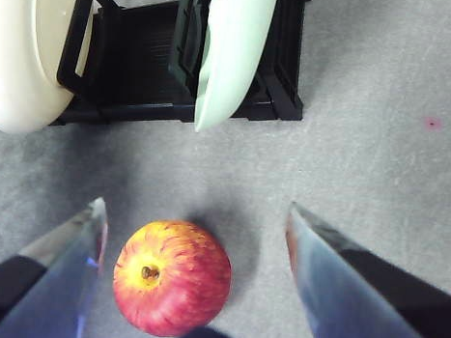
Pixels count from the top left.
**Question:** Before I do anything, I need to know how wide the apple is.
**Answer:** I'd say 74 millimetres.

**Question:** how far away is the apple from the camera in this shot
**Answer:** It's roughly 258 millimetres from the lens.

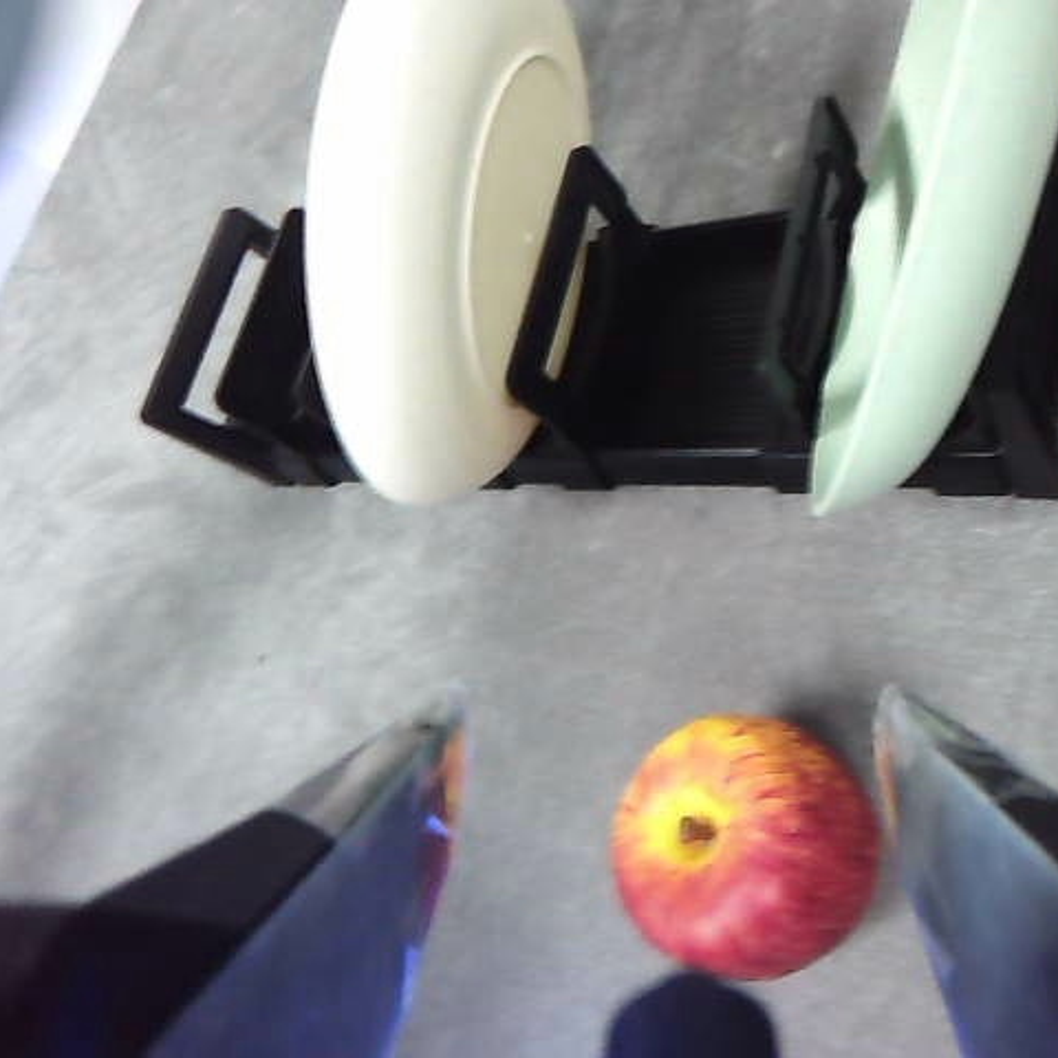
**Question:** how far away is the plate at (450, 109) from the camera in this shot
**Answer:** It's roughly 277 millimetres from the lens.

